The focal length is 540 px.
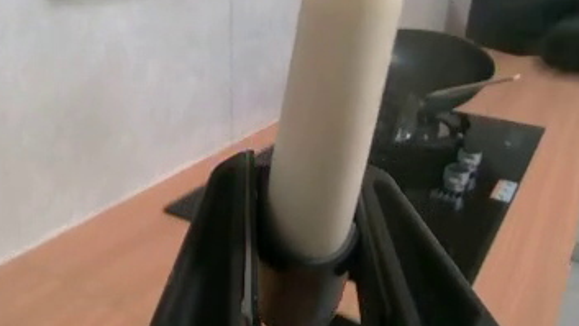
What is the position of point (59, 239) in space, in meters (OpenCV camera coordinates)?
(-0.297, 0.100, 0.671)

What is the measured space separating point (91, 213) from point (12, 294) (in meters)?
0.17

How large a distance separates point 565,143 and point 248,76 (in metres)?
0.59

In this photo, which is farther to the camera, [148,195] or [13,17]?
[148,195]

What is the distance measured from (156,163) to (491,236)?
1.549ft

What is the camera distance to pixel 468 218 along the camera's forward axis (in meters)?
0.72

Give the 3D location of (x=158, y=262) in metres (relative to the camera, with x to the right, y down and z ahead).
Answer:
(-0.160, 0.122, 0.636)

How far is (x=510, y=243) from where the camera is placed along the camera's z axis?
68.0 centimetres

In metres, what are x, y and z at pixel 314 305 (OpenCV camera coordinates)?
(0.005, 0.030, 0.112)

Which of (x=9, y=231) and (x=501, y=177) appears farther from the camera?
(x=501, y=177)

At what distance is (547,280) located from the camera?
0.61 meters

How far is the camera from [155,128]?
765mm

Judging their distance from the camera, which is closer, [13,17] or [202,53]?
[13,17]

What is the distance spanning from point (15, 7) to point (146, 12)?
17.9cm

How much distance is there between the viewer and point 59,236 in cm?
67.6

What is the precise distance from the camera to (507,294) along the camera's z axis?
581mm

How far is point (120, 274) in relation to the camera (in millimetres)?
614

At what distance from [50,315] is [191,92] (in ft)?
1.29

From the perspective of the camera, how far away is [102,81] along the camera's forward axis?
0.66 m

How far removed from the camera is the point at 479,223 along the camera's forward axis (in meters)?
0.70

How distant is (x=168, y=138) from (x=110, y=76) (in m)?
0.15
